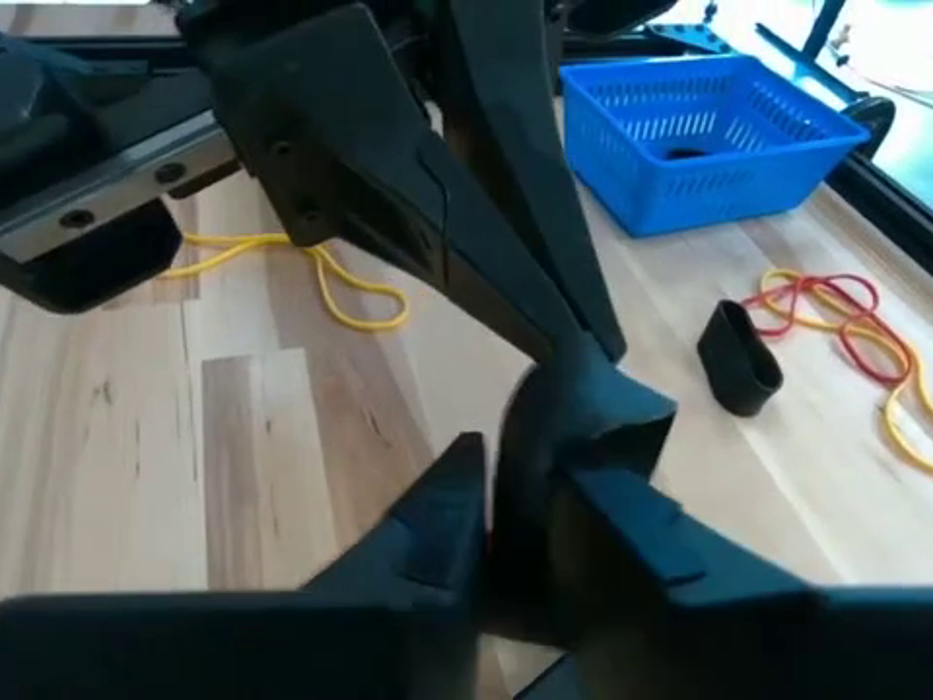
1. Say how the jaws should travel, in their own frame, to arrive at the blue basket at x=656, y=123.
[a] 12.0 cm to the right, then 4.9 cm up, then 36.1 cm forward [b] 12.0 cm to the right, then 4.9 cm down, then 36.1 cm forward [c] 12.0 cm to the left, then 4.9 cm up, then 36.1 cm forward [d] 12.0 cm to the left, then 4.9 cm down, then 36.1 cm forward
a
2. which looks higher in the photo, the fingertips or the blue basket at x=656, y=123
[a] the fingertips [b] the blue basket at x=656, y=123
b
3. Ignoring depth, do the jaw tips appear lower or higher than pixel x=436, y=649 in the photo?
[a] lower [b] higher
b
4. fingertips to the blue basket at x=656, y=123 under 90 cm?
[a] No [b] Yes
b
